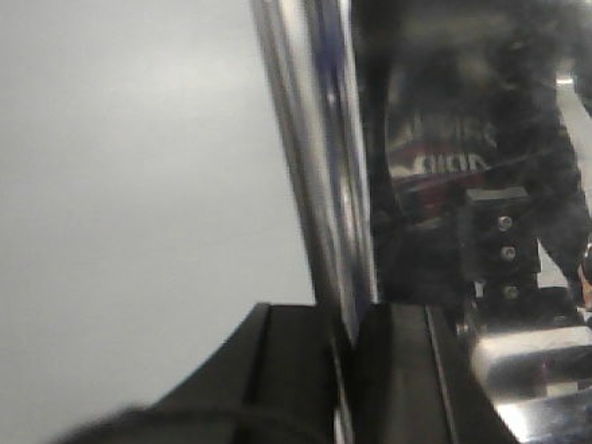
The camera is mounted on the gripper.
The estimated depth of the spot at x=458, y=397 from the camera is 3.5 in.
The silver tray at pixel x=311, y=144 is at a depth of 7.8 in.
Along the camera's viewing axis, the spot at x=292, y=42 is 7.7 in out.
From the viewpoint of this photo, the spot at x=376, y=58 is 7.4 in away.
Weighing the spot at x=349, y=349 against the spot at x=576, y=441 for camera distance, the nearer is the spot at x=349, y=349.
